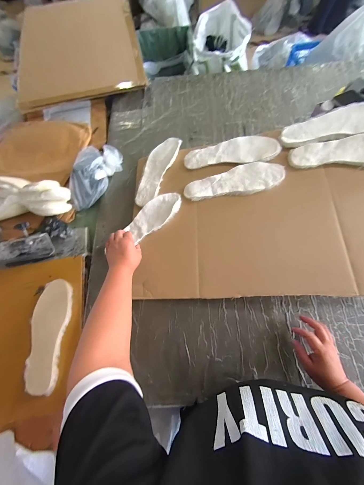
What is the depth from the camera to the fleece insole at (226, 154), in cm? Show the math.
Edges: (184, 157), (281, 146)
Actual span across the view ≈ 31.1 cm
Span in pixels = √((281 − 184)² + (157 − 146)²) = 98 px
Focal length ≈ 190 px
Distance from the camera = focal length × actual span / span in pixels = 190 × 31.1 / 98 = 60.3 cm
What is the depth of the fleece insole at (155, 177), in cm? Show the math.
Edges: (172, 137), (138, 206)
Actual span across the view ≈ 26.1 cm
Span in pixels = √((172 − 138)² + (206 − 137)²) = 77 px
Distance from the camera = focal length × actual span / span in pixels = 190 × 26.1 / 77 = 64.4 cm
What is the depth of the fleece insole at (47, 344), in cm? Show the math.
Edges: (59, 278), (34, 396)
Actual span across the view ≈ 33.0 cm
Span in pixels = √((59 − 34)² + (396 − 278)²) = 121 px
Distance from the camera = focal length × actual span / span in pixels = 190 × 33.0 / 121 = 51.8 cm
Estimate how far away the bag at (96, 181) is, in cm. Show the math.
Edges: (117, 149), (73, 206)
Actual span across the view ≈ 24.5 cm
Span in pixels = √((117 − 73)² + (206 − 149)²) = 72 px
Distance from the camera = focal length × actual span / span in pixels = 190 × 24.5 / 72 = 64.7 cm
